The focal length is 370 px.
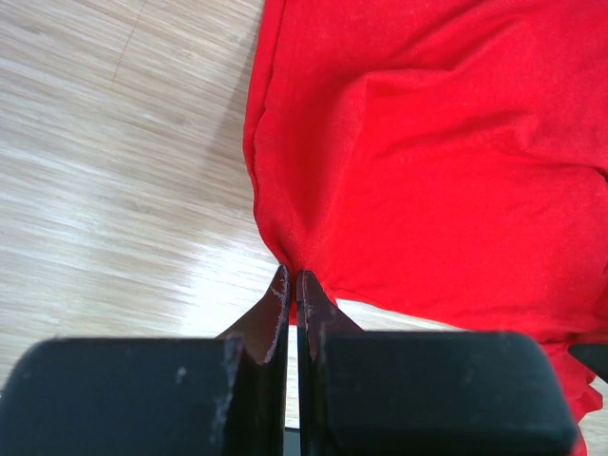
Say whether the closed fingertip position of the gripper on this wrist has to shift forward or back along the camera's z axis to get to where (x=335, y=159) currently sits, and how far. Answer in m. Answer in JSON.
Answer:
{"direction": "forward", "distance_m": 0.129}

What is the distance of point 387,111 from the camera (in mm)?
295

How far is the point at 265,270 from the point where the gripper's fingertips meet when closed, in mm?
155

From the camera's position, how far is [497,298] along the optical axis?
0.364 meters

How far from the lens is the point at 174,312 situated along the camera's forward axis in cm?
28.7

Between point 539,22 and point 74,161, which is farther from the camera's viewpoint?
point 539,22

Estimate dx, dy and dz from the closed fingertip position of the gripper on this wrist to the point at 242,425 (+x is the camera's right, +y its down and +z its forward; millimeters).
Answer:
(-3, 2, -110)

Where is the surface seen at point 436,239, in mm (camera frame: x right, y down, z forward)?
(118, 9, 335)

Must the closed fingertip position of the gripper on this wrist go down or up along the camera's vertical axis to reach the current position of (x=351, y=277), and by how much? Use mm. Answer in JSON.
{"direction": "down", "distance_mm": 22}

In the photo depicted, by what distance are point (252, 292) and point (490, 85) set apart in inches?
10.45

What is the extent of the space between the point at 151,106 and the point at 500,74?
0.284 meters

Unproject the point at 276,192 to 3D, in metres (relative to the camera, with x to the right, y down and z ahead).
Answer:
(-0.020, -0.027, 0.269)

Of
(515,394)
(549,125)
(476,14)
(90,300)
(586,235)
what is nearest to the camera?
(515,394)

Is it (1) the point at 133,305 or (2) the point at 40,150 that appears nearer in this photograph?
(2) the point at 40,150

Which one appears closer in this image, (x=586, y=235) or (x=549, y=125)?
(x=549, y=125)

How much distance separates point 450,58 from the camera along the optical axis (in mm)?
301

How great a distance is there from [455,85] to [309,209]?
162 millimetres

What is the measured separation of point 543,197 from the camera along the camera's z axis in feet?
1.163

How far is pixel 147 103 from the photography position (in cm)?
25.8

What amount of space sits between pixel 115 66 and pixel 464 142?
27.2cm

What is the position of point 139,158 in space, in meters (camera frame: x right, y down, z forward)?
(-0.117, -0.051, 0.262)

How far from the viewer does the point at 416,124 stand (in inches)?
11.99

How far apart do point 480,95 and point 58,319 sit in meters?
0.374

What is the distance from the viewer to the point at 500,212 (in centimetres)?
34.6

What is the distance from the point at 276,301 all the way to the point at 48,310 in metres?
0.238

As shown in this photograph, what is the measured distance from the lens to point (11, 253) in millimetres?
250

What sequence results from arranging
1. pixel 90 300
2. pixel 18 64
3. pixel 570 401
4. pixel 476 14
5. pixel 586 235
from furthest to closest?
pixel 570 401 > pixel 586 235 > pixel 476 14 > pixel 90 300 > pixel 18 64
